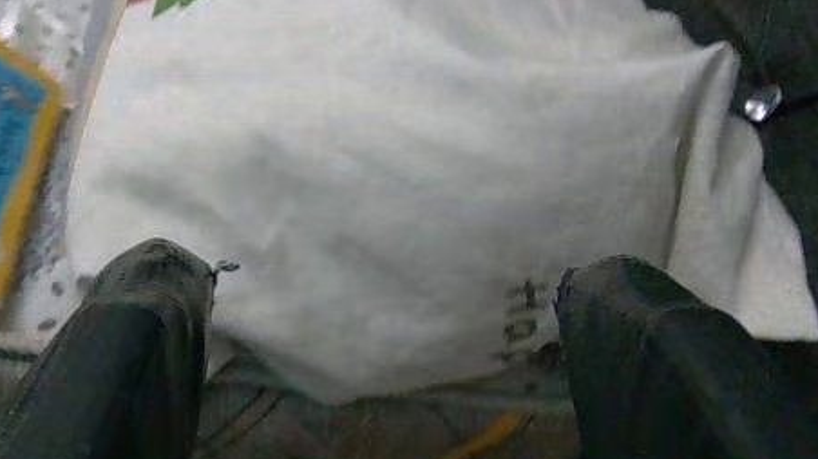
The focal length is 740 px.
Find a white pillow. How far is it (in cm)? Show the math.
Location: (426, 109)
Endpoints: (89, 110), (726, 110)
Apparent span = 726 − 89 = 637 px
Actual span ≈ 26.2 cm
Distance from the camera = focal length × actual span / apparent span = 740 × 26.2 / 637 = 30.4 cm
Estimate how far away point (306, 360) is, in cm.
30.0
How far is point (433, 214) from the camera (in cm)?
28.2
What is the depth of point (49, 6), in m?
0.486
